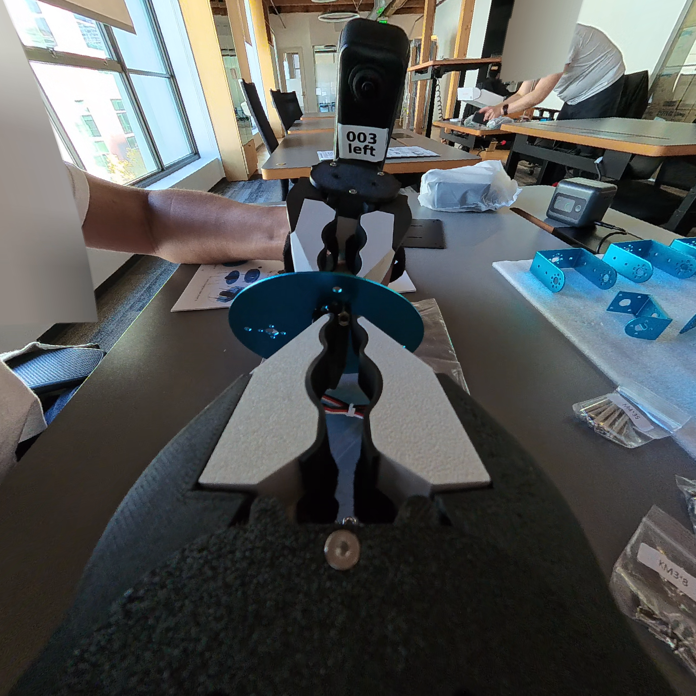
> Now find how far point column 92, row 330 is from point column 693, row 240. (in m) No need to be exact.
About 2.3 m
> Work out which of point column 247, row 65 and point column 642, row 21 is closer to the camera.
Point column 642, row 21
> Camera-to-point column 92, row 330 range in m? No need to be exact.
About 1.6 m
> Find the depth of point column 596, row 89. (in m) No need to be exact.
About 2.1 m
> Tell me how much more distant point column 693, row 240 is than point column 347, row 36. (in m) No need to be exact.
About 0.2 m
